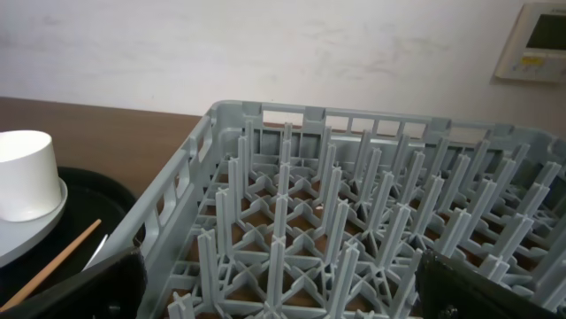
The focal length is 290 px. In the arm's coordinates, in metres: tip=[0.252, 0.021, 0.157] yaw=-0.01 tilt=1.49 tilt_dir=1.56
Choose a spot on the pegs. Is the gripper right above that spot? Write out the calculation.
Pegs: at (336, 222)
Going straight down, the gripper lands: below the picture
Error right in the picture: about 0.057 m
Error up in the picture: about 0.140 m
Picture right, in the arm's axes = (cos(yaw), sin(yaw)) = (cos(-0.01), sin(-0.01)) = (1.000, -0.010)
Picture up, in the arm's axes = (-sin(yaw), cos(yaw)) = (0.010, 1.000)
Move = error right * picture right + error up * picture up = 0.057 * (1.000, -0.010) + 0.140 * (0.010, 1.000) = (0.058, 0.139) m
Goal = tip + move = (0.252, 0.021) + (0.058, 0.139) = (0.310, 0.160) m
Distance to move = sqrt(0.058^2 + 0.139^2) = 0.151 m
Lined up (within 0.02 m)? 0.151 >= 0.02, so no
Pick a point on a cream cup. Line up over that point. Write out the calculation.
Cream cup: at (26, 173)
Going straight down, the gripper lands: below the picture
Error right in the picture: about -0.254 m
Error up in the picture: about 0.175 m
Picture right, in the arm's axes = (cos(yaw), sin(yaw)) = (cos(-0.01), sin(-0.01)) = (1.000, -0.010)
Picture up, in the arm's axes = (-sin(yaw), cos(yaw)) = (0.010, 1.000)
Move = error right * picture right + error up * picture up = -0.254 * (1.000, -0.010) + 0.175 * (0.010, 1.000) = (-0.252, 0.178) m
Goal = tip + move = (0.252, 0.021) + (-0.252, 0.178) = (0.000, 0.199) m
Distance to move = sqrt((-0.252)^2 + 0.178^2) = 0.309 m
Lined up before the move (within 0.02 m)? 0.309 >= 0.02, so no
